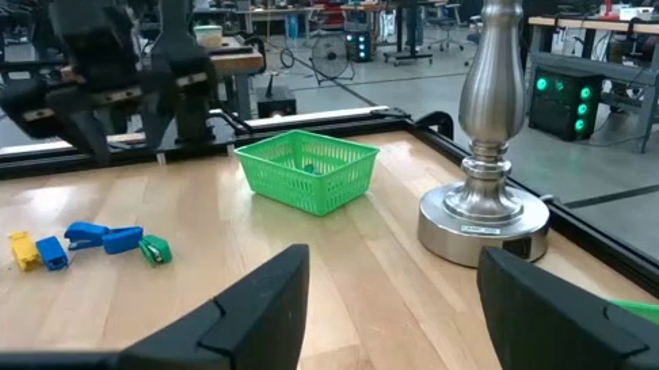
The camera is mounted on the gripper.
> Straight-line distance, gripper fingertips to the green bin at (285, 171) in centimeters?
I estimate 40.7 cm.
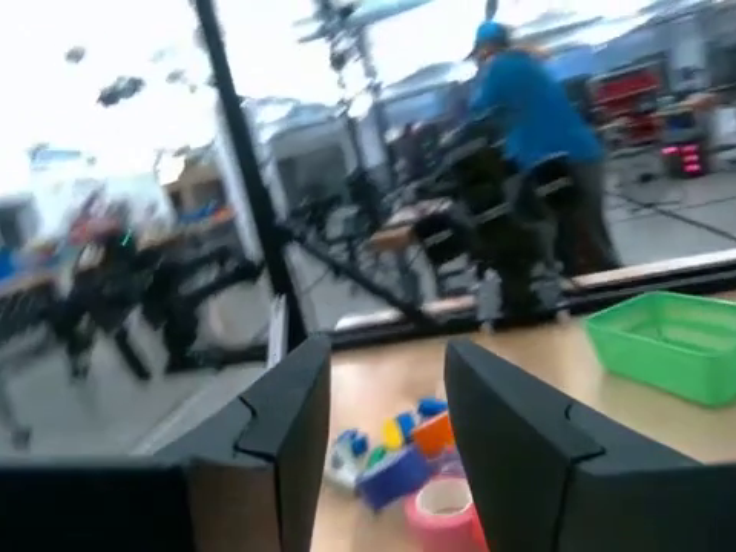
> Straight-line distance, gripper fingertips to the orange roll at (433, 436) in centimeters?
I estimate 35.9 cm.
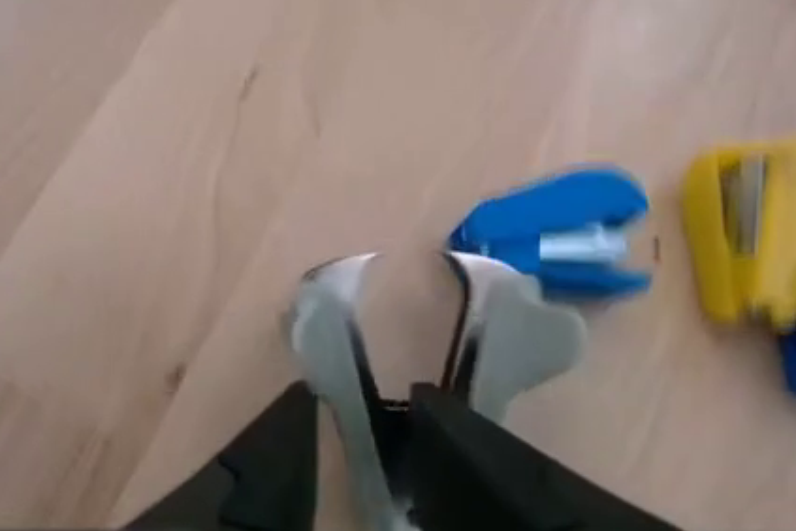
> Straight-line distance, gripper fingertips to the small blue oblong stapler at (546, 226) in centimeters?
I estimate 5.3 cm.
